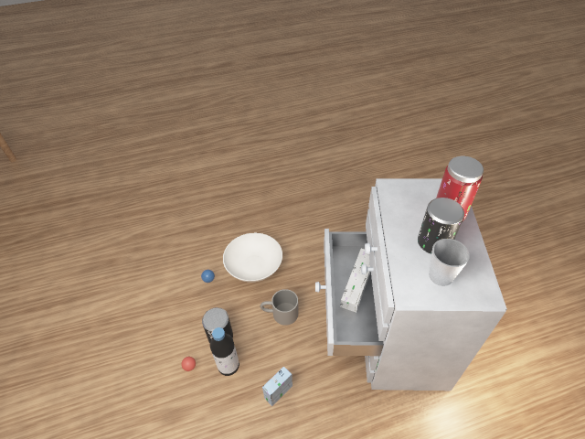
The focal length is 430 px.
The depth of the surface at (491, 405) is 1137 mm.
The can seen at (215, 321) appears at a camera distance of 1194 mm.
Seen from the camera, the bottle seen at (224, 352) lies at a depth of 1101 mm.
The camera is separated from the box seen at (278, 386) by 1099 mm.
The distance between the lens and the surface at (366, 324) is 1105 mm.
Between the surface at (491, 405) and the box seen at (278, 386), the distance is 562 mm.
